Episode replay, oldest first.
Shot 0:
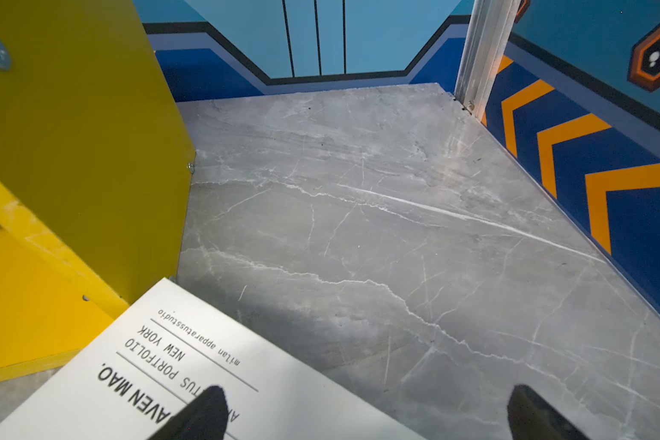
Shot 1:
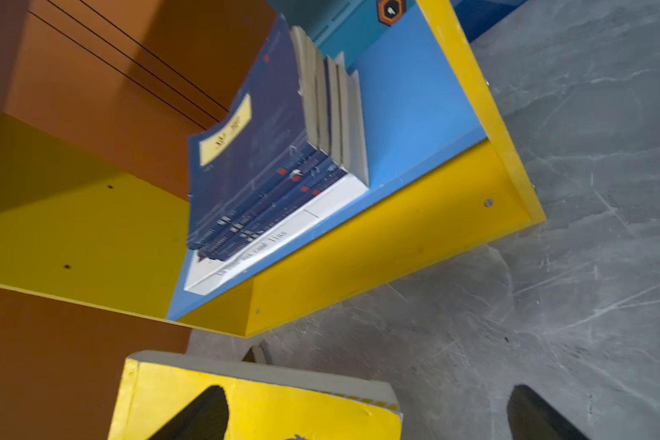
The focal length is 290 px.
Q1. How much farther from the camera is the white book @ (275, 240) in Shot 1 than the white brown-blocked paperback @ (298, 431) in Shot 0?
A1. 155mm

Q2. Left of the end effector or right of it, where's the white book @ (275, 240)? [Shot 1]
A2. Left

